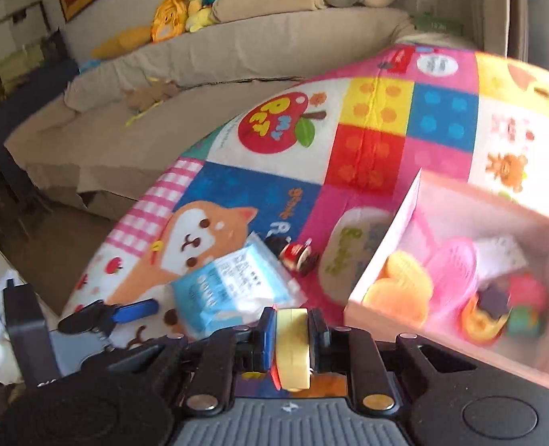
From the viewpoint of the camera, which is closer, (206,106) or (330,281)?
(330,281)

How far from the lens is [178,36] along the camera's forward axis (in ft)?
3.865

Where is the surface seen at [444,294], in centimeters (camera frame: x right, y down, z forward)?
(15.5, 6.4, 23.5)

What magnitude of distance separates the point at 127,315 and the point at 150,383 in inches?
10.88

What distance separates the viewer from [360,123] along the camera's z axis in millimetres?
402

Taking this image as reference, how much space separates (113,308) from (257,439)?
296 mm

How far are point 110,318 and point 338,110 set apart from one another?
40.3 centimetres

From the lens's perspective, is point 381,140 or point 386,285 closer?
point 386,285

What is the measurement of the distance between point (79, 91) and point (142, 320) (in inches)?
84.79

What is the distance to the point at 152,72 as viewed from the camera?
4.417 ft

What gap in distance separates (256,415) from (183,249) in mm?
363

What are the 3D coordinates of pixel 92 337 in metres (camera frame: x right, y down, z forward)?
(-0.171, 0.102, 0.225)

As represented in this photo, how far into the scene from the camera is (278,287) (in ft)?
0.931

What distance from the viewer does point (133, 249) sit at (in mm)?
407

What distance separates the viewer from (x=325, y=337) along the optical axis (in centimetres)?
9.6

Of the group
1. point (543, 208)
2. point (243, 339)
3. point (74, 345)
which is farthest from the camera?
point (543, 208)

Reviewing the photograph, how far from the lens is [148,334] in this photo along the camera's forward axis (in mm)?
302

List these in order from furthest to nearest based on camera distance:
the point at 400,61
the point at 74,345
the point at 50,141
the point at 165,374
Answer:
the point at 50,141 > the point at 400,61 > the point at 74,345 > the point at 165,374

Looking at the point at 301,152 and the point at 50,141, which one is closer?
the point at 301,152

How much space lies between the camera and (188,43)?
3.832ft

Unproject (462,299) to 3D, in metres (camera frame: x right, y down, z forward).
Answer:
(0.159, 0.062, 0.211)

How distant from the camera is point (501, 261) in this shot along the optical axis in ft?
0.845

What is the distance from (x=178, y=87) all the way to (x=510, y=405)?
5.106ft
